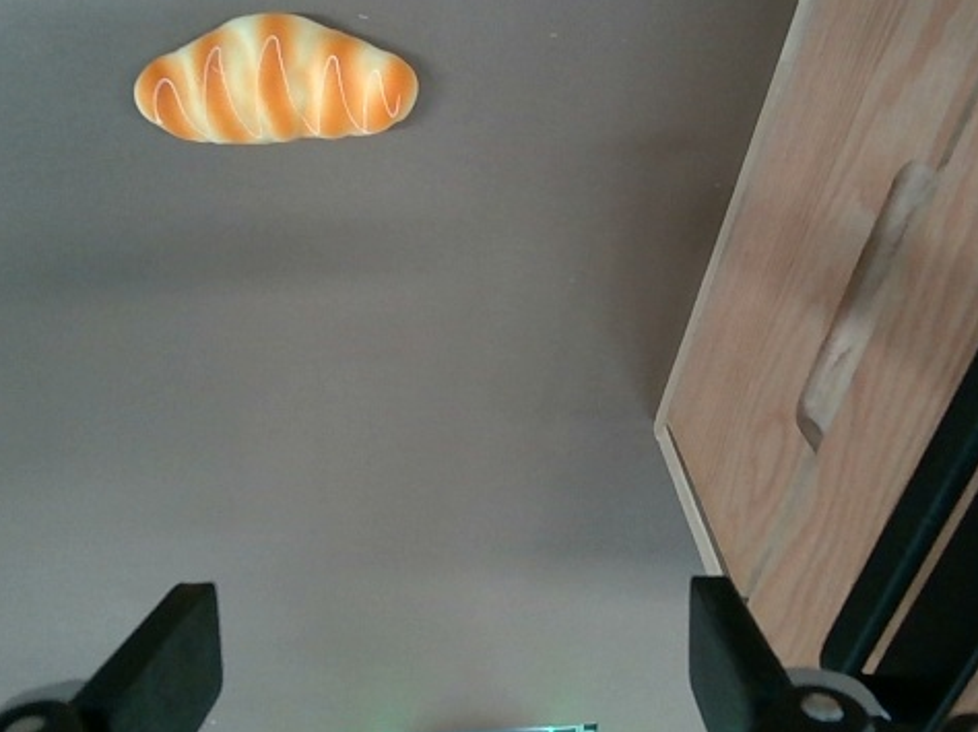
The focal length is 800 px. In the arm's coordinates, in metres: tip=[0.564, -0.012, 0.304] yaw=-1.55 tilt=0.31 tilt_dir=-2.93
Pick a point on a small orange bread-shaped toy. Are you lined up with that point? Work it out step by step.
Small orange bread-shaped toy: pixel (267, 79)
Going straight down, the gripper lands at: (448, 143)
Gap right in the picture ≈ -0.084 m
Gap up in the picture ≈ 0.044 m
Picture right, in the arm's axes = (cos(yaw), sin(yaw)) = (cos(-1.55), sin(-1.55)) = (0.021, -1.000)
Picture up, in the arm's axes = (-sin(yaw), cos(yaw)) = (1.000, 0.021)
Move = gap right · picture right + gap up · picture up = -0.084 · (0.021, -1.000) + 0.044 · (1.000, 0.021) = (0.042, 0.085) m
New position = tip + move = (0.564, -0.012) + (0.042, 0.085) = (0.606, 0.073) m
Distance to move = √(0.042² + 0.085²) = 0.095 m
Lined up (within 0.02 m)? 0.095 ≥ 0.02, so no
